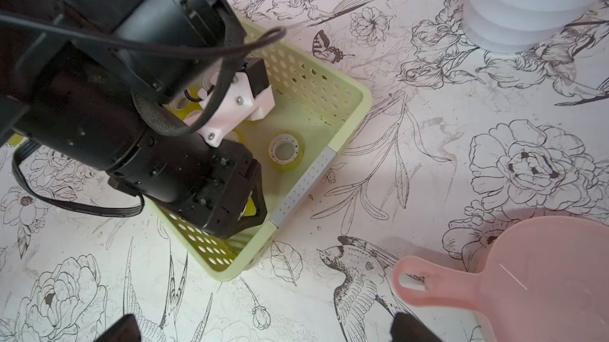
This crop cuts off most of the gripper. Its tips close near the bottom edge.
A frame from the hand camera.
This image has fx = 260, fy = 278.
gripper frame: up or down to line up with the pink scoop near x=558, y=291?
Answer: You'd move down.
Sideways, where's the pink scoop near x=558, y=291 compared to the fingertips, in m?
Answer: Something like 0.251 metres to the right.
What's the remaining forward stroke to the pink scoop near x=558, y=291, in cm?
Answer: About 10.4 centimetres.
